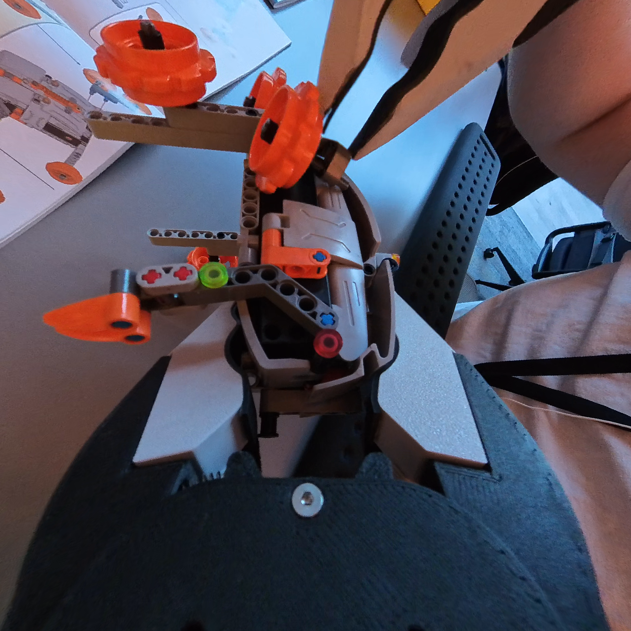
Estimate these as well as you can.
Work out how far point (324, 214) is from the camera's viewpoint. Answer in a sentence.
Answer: The camera is separated from point (324, 214) by 10.5 centimetres.
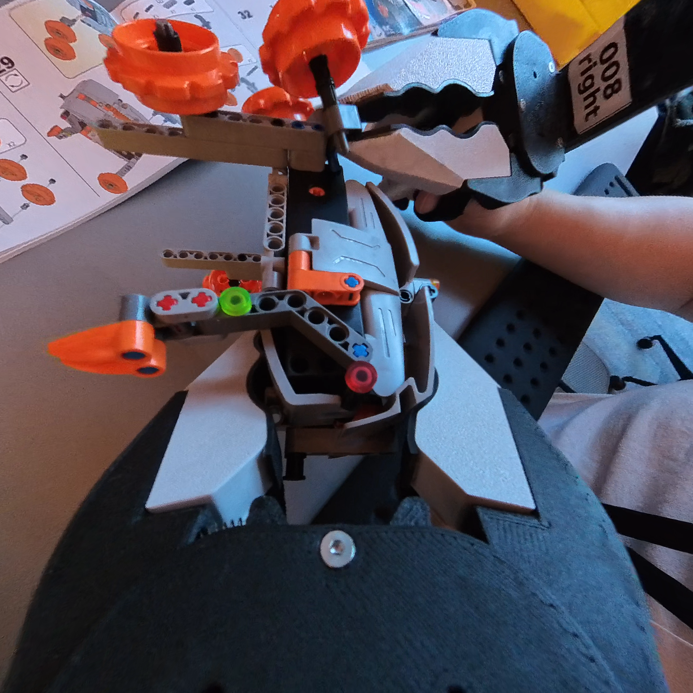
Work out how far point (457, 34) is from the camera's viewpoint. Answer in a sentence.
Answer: The camera is separated from point (457, 34) by 13.6 centimetres.
